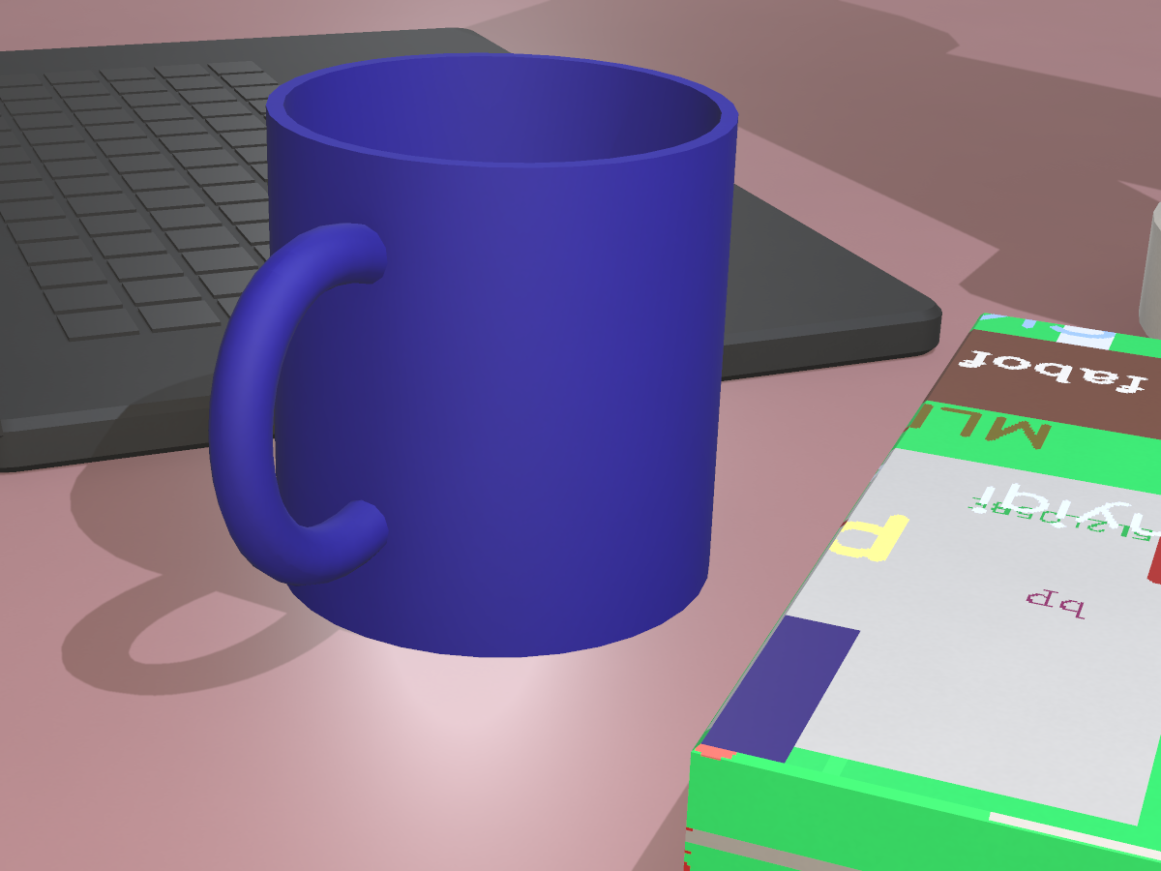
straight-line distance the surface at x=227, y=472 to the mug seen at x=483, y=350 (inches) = 2
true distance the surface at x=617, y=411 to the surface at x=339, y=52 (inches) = 17
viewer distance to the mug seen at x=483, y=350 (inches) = 13
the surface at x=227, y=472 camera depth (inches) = 12
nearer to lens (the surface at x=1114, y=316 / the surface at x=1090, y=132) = surface at x=1114, y=316
